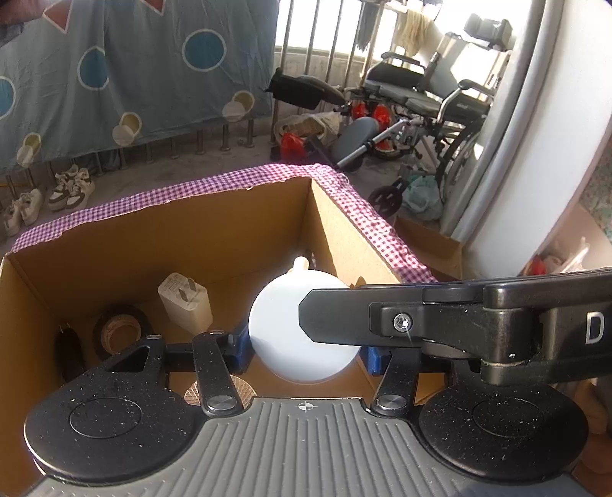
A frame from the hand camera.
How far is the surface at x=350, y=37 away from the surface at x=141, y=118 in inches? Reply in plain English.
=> The surface at x=350, y=37 and the surface at x=141, y=118 sit about 44.9 inches from each other.
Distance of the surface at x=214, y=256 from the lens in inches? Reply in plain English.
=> The camera sees the surface at x=214, y=256 at a depth of 10.0 inches.
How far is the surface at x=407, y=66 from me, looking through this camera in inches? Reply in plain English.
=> The z-distance from the camera to the surface at x=407, y=66 is 47.0 inches.
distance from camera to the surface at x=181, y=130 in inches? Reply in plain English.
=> The camera's distance to the surface at x=181, y=130 comes out to 47.1 inches.
